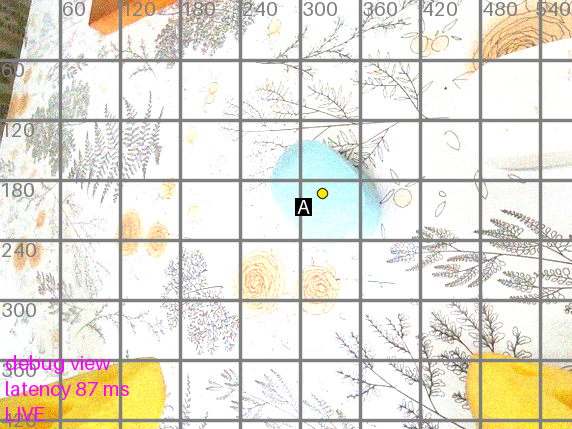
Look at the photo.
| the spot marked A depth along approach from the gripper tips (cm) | 10 |
